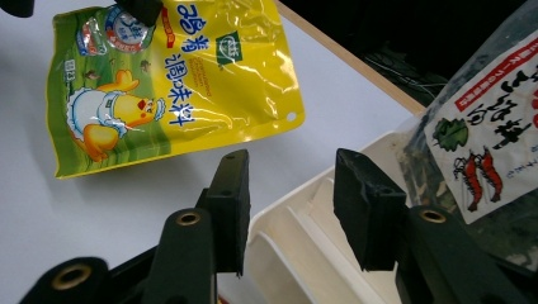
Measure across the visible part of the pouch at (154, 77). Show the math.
Physical size ≈ 20.2 cm
Edge pixels: (45, 100), (289, 49)
Size in pixels = √((289 − 45)² + (100 − 49)²) = 249 px
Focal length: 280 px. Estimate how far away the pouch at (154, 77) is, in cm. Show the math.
Depth = focal length × physical size / size in pixels = 280 × 20.2 / 249 = 22.7 cm
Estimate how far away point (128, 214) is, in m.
0.236
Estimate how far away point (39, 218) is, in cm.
21.9
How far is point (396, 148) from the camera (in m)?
0.297
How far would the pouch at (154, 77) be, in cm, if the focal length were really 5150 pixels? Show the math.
Depth = focal length × physical size / size in pixels = 5150 × 20.2 / 249 = 417.8 cm
